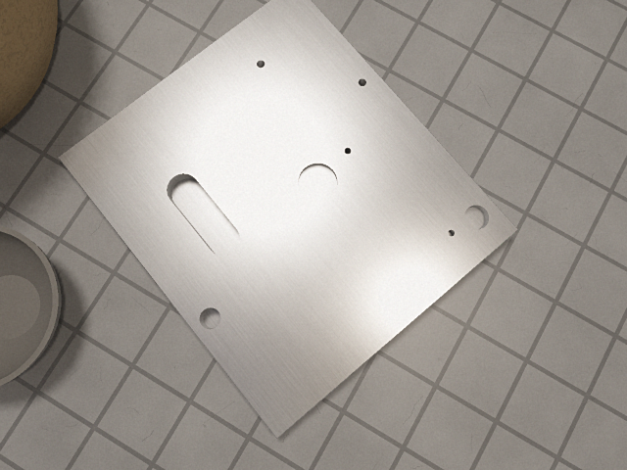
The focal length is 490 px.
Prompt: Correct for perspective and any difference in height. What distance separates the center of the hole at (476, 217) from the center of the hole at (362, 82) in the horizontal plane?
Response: 4.3 inches

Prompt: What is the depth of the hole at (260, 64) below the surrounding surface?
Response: 0.3 inches

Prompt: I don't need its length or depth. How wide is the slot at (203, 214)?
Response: 0.8 inches

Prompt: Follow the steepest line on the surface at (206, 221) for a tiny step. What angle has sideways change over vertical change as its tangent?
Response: 90°

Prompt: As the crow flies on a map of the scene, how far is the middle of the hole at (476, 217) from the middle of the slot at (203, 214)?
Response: 6.5 inches

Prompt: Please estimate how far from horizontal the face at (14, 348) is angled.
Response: 42°

